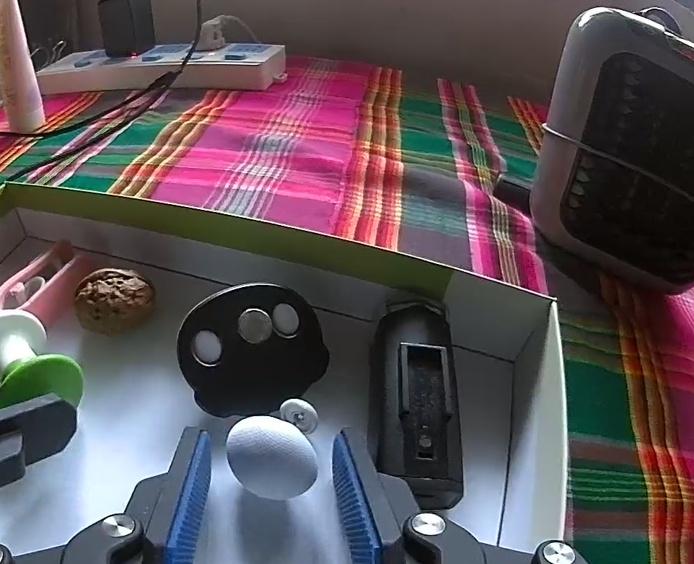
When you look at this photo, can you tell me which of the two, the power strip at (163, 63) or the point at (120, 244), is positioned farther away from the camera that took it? The power strip at (163, 63), it's more distant.
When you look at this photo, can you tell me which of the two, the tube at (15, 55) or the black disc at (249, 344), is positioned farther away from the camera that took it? The tube, it's more distant.
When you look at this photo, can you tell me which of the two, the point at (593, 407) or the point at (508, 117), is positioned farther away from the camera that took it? The point at (508, 117), it's more distant.
